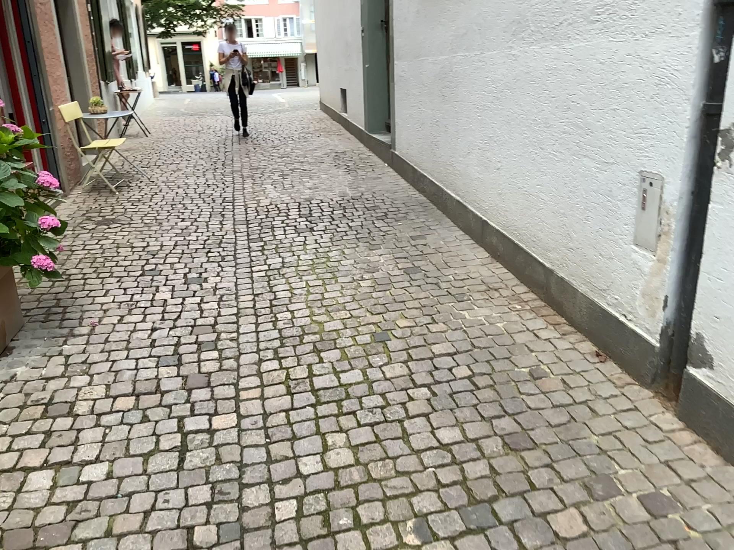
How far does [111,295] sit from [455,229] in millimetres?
2372

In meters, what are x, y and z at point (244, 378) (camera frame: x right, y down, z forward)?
(-0.51, 0.45, 2.64)

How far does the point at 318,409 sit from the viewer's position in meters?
2.39

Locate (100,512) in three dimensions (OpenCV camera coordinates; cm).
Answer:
(-81, 74, 190)

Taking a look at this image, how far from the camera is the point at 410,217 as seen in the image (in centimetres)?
478

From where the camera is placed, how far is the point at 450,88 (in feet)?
14.4

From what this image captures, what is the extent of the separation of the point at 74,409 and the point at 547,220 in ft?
7.63

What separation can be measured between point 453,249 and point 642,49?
1.97 m

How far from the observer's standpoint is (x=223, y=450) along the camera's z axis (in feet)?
7.19

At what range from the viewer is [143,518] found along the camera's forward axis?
1878 mm

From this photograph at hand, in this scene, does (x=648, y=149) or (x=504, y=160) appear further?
(x=504, y=160)

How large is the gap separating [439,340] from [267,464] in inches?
42.0

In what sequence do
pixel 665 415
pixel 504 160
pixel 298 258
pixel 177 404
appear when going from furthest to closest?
pixel 298 258, pixel 504 160, pixel 177 404, pixel 665 415

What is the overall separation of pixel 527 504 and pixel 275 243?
9.39 ft

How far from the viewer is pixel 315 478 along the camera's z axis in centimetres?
203

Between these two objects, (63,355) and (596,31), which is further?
(63,355)

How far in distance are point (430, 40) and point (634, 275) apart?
3.04 metres

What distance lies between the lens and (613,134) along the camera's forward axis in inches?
96.7

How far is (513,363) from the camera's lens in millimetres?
2607

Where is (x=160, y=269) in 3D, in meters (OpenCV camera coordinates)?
(-1.27, -0.04, 3.88)

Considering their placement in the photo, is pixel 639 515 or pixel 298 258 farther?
pixel 298 258

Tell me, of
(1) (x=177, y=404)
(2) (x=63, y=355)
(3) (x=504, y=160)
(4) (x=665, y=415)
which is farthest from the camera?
(3) (x=504, y=160)

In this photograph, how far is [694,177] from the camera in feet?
6.64
